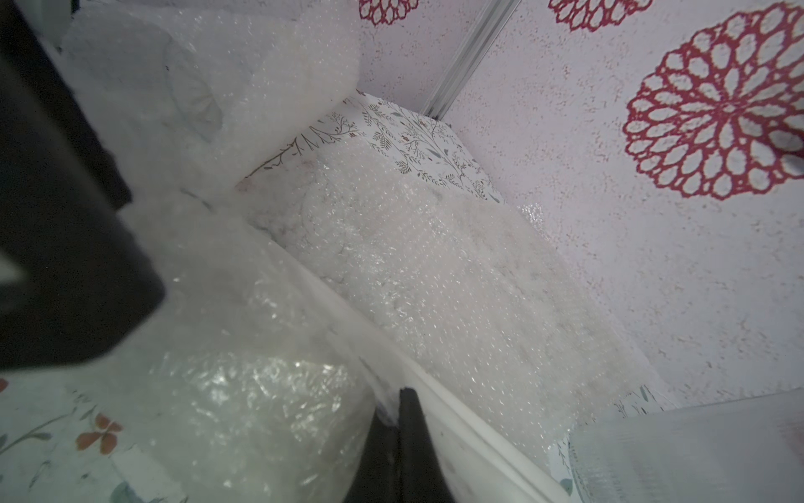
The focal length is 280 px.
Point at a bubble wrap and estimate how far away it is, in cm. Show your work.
Position in the image: (442, 264)
Edge pixels: (317, 159), (606, 405)
Size in the image = sqrt((606 - 317)^2 + (405 - 159)^2) = 380 px
Actual size ≈ 41.5 cm
Depth = focal length * actual size / size in the image = 280 * 41.5 / 380 = 30.6 cm
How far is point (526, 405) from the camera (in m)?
0.254
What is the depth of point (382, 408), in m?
0.141
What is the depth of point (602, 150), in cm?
44.8
